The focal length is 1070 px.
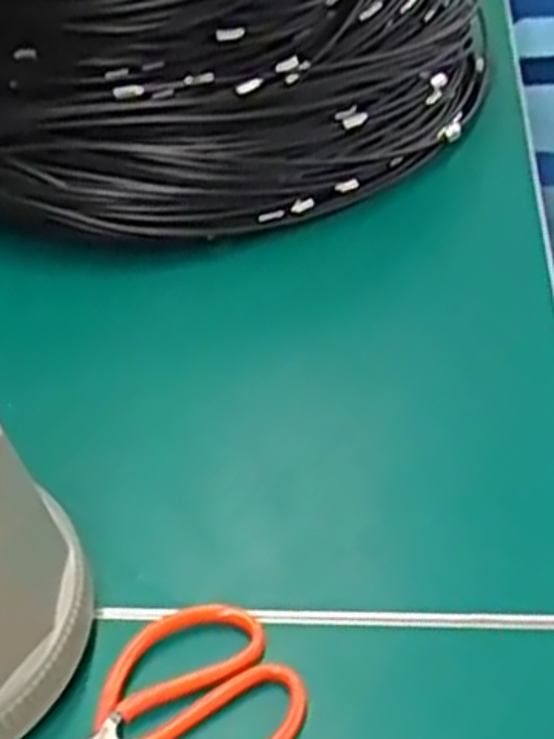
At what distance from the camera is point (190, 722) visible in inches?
15.67

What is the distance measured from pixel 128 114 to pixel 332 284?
0.583ft

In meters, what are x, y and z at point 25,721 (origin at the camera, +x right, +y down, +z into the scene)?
(-0.096, 0.134, 0.389)

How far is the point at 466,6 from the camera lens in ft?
2.56

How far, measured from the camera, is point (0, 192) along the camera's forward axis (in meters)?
0.65

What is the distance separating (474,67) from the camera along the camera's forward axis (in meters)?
0.79

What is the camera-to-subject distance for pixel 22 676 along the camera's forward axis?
390mm

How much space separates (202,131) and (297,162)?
0.06 m

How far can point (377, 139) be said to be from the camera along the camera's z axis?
2.258ft

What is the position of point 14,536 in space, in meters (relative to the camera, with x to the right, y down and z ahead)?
(-0.104, 0.066, 0.413)

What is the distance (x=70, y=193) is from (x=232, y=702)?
353mm

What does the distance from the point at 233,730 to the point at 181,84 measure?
391 millimetres

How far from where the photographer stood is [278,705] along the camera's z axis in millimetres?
403

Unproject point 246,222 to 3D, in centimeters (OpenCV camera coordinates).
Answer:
(-1.9, -8.6, 65.8)

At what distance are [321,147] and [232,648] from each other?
0.33m

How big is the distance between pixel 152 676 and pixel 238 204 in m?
0.32

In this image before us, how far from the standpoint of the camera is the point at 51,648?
0.40 meters

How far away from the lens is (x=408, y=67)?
0.69 metres
